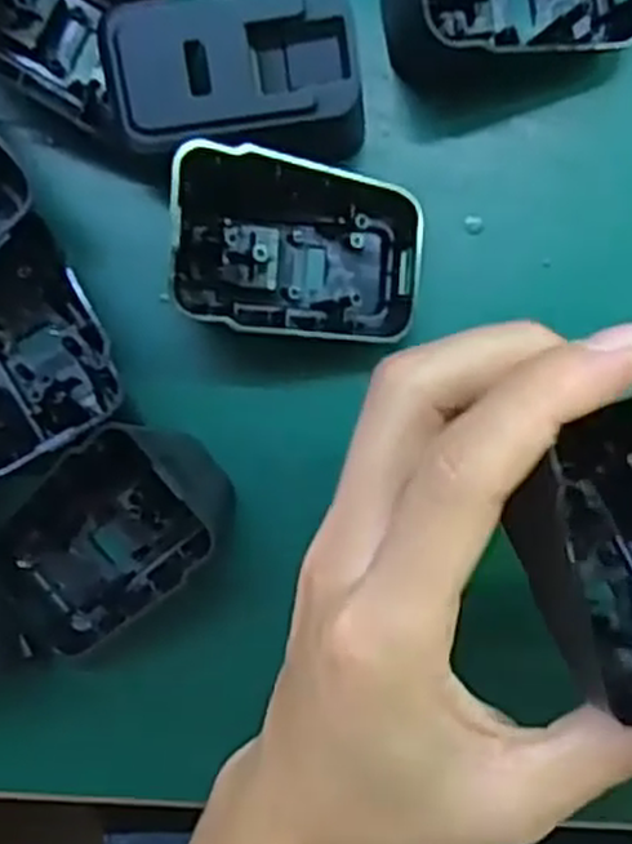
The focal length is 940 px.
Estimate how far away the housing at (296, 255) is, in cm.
26.0
